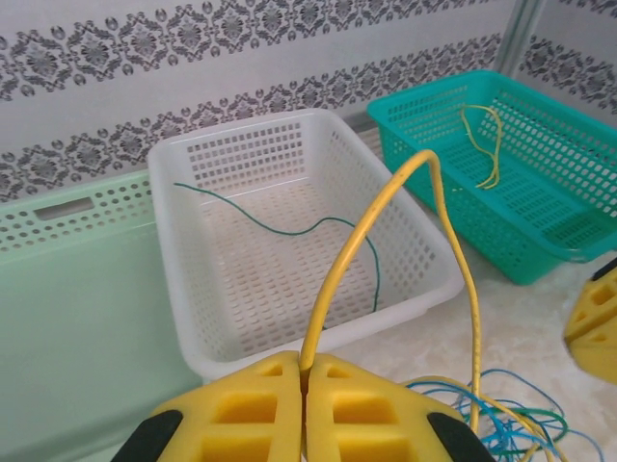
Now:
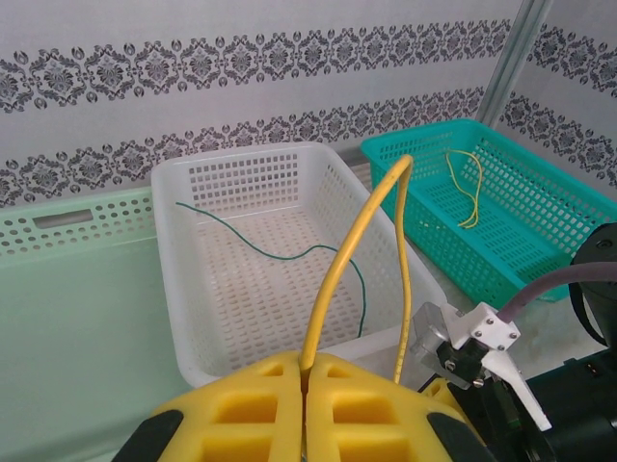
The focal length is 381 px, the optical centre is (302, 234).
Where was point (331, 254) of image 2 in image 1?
[341, 226]
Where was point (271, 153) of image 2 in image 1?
[272, 124]
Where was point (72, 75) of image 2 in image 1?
[56, 57]
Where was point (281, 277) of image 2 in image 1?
[290, 254]
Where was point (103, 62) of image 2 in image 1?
[86, 40]
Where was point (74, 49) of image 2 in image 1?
[54, 29]
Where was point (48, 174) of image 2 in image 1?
[47, 164]
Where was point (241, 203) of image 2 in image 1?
[245, 179]
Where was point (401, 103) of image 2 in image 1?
[410, 59]
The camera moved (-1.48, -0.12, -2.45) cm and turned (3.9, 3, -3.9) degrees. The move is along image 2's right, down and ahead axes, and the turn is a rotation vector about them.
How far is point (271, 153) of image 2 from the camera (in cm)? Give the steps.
Same point in image 1: (272, 124)
Lens distortion: small
With the camera's turn undone = (272, 124) rotated by (-3.9, -3, 3.9) degrees = (259, 149)
Shift in x = 259 − 271 = -12 px
Pixels from centre = 259 − 302 = -43 px
Depth = (focal length × move right − pixels from centre × move ahead) / shift = (381 × (-1.48) − (-43) × (-2.45)) / (-12) = (-563.88 − 105.35) / (-12) = -669.23 / (-12) = 55.8 cm
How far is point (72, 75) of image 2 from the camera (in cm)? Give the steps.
Same point in image 1: (56, 57)
Lens distortion: small
With the camera's turn undone = (56, 57) rotated by (-3.9, -3, 3.9) degrees = (47, 65)
Shift in x = 47 − 72 = -25 px
Pixels from centre = 47 − 302 = -255 px
Depth = (focal length × move right − pixels from centre × move ahead) / shift = (381 × (-1.48) − (-255) × (-2.45)) / (-25) = (-563.88 − 624.75) / (-25) = -1188.63 / (-25) = 47.5 cm
